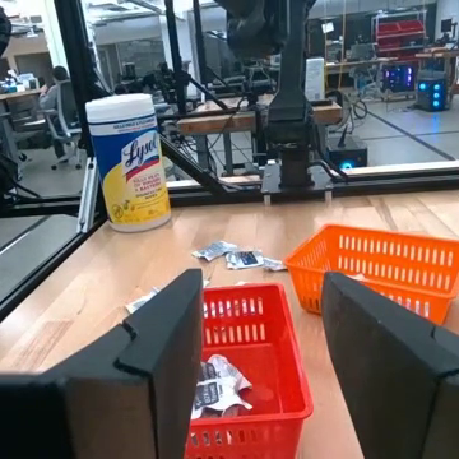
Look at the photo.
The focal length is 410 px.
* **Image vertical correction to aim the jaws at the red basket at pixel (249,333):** Down
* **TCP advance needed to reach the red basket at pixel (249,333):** 0.240 metres
